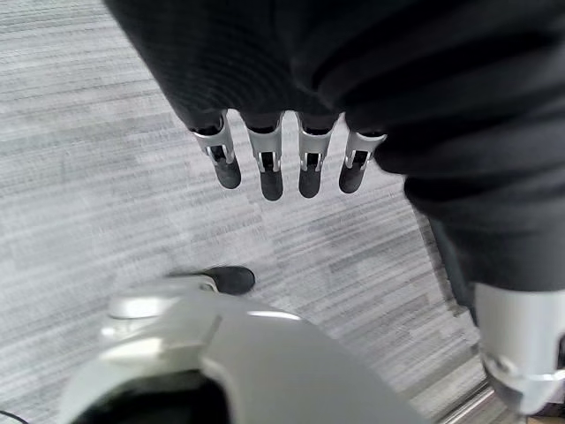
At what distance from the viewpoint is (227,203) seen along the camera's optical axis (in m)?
0.550

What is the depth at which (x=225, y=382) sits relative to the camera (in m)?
0.165

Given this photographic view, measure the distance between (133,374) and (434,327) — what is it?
2.145 ft

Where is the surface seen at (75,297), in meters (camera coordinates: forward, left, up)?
(0.462, 0.355, -0.116)

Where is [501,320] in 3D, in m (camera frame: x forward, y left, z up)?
(0.073, -0.056, -0.024)

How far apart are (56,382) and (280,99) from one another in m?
0.591

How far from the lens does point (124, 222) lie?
1.622 feet

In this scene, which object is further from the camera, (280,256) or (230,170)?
(280,256)

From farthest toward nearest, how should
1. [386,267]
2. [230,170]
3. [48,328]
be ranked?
[386,267], [48,328], [230,170]

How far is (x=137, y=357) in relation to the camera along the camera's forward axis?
20.7 centimetres

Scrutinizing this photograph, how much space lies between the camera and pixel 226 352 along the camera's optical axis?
0.190 metres

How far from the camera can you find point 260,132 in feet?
0.453

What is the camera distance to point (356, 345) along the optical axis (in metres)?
0.585

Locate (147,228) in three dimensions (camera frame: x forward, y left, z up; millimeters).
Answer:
(503, 256, -1)

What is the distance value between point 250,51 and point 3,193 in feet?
1.950

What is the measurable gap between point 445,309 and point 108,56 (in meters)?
0.894

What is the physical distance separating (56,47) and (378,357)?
0.867 metres

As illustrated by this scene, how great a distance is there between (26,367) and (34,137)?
379 mm

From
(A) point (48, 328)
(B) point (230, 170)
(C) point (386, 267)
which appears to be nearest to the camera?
(B) point (230, 170)

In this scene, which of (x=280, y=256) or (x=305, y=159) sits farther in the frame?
(x=280, y=256)

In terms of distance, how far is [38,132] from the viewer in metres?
0.474

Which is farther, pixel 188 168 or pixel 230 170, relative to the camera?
pixel 188 168

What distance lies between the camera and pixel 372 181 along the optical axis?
2.189 feet
